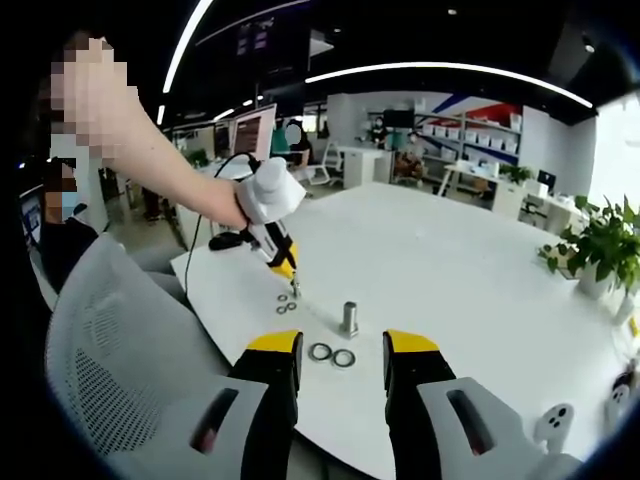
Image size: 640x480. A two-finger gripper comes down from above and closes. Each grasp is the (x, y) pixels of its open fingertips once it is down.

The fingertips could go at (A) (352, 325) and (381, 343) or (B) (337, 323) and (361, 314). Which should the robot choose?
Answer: B

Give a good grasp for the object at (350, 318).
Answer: [[336, 316], [362, 318]]

